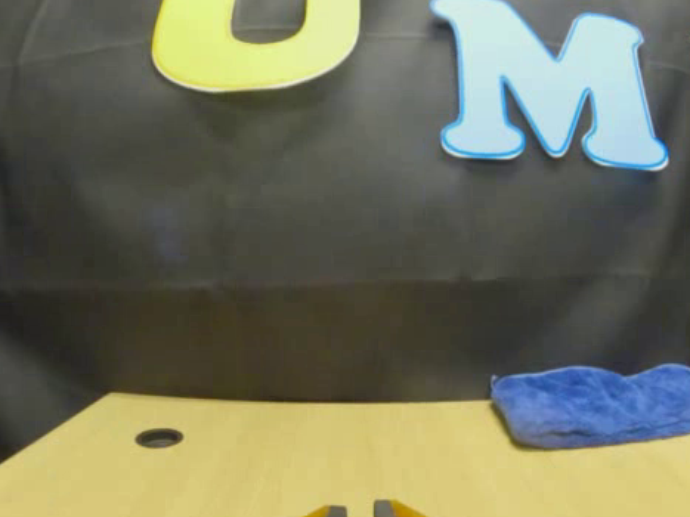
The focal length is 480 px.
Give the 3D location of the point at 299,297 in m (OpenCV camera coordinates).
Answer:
(-0.062, 0.060, 0.636)

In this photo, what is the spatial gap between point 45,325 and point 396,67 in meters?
0.687

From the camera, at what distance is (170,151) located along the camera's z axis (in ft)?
2.007

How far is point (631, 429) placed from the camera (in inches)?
17.86

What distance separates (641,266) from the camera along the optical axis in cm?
64.2

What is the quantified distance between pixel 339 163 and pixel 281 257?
16.6cm

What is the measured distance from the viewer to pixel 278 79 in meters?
0.609

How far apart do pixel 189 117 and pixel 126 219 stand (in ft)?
0.601

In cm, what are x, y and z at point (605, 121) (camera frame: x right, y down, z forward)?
(40.3, -25.5, 63.6)

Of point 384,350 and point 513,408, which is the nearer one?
point 513,408

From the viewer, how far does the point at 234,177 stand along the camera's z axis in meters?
0.626

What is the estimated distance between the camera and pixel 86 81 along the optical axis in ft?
1.918

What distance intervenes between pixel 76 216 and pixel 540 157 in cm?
67.5

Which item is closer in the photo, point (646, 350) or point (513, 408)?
point (513, 408)

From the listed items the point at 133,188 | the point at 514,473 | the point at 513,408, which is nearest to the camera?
the point at 514,473

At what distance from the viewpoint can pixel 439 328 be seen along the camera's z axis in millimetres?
643

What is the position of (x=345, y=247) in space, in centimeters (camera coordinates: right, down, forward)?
(0.0, -1.7, 63.4)

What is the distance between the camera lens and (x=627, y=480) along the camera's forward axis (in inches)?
14.32

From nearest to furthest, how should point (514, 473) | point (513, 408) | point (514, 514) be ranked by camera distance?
1. point (514, 514)
2. point (514, 473)
3. point (513, 408)

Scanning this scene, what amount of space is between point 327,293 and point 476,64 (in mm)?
448

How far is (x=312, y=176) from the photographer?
0.633 m

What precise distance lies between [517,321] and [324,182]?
353 mm

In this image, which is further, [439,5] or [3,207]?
[439,5]
